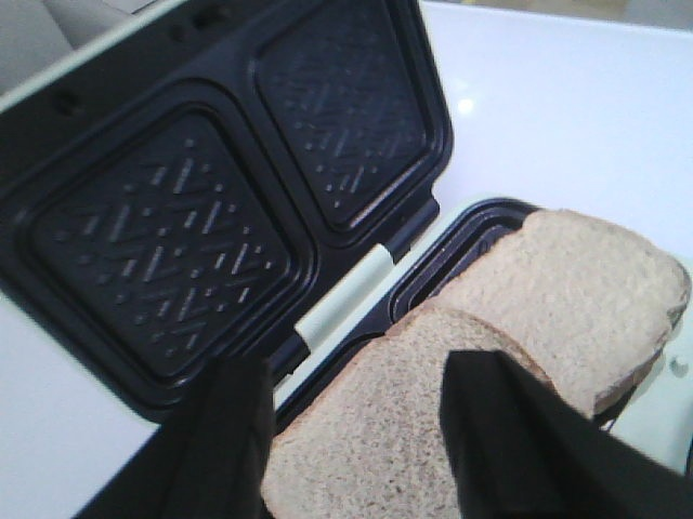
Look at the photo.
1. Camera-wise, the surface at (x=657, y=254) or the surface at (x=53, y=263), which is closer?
The surface at (x=53, y=263).
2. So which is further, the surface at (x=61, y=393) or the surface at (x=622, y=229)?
The surface at (x=61, y=393).
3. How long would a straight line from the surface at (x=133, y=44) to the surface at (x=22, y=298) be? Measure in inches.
~4.1 inches.
